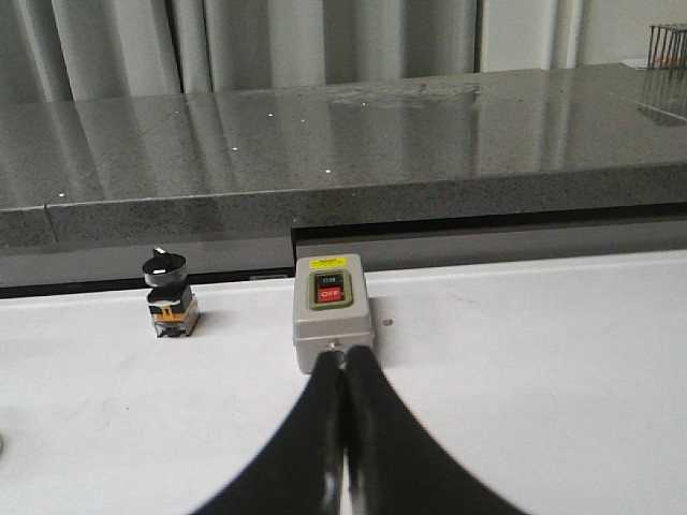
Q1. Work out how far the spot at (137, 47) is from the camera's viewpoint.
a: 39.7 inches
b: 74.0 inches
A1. a

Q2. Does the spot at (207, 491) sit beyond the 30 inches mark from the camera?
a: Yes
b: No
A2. b

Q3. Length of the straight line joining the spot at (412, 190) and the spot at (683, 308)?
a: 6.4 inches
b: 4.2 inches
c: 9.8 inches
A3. c

